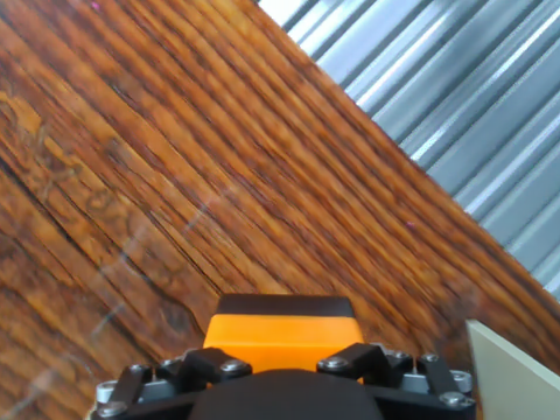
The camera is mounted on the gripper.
1. Compute the depth of the cream shelf panel at (534, 372) in camera coordinates.
A) 54.1 in
B) 29.6 in
C) 99.1 in
D) 16.1 in
D)
2. Depth reading at the counter at (127, 175)?
A) 34.6 in
B) 7.0 in
C) 20.3 in
D) 11.9 in
C)
3. how far between the cream shelf panel at (534, 372) and the counter at (127, 175)
A) 24.1 in
B) 15.6 in
C) 10.1 in
D) 6.5 in
B)
4. How far is the surface at (232, 232) from me, looking through this camera?
A) 6.0 in
B) 11.1 in
C) 20.7 in
C)
5. If I'm looking through this camera, how far away is the surface at (546, 317)?
A) 11.3 in
B) 21.5 in
B)
